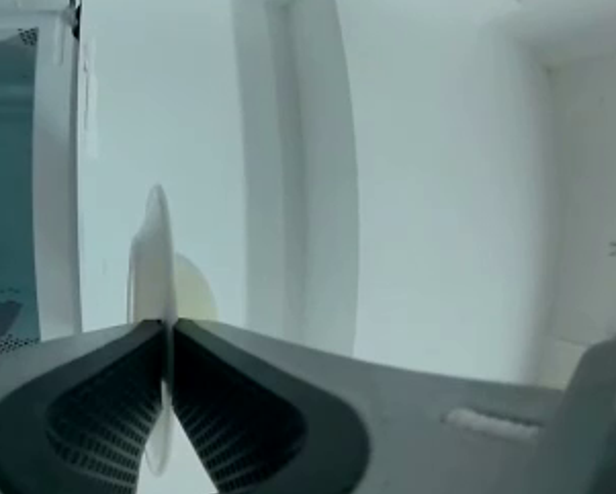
How much larger is the depth of pixel (389, 355) than that of pixel (232, 74)? (Unit: centimetres) -> Around 16.7 centimetres.
How do pixel (455, 185) and pixel (338, 326) compare, which is closer to the camera? -> Pixel (338, 326).
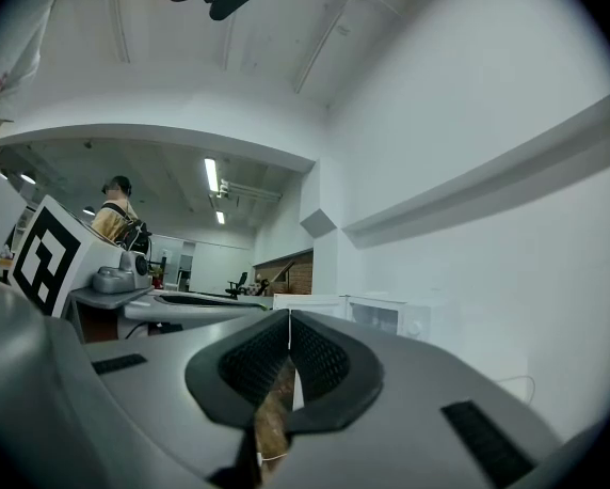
How much larger is the depth of pixel (241, 178) than that of pixel (337, 143)? (Unit: centimetres) -> Around 202.7 centimetres.
How do pixel (212, 191) and pixel (209, 263) compare, which is closer to the camera? -> Pixel (212, 191).
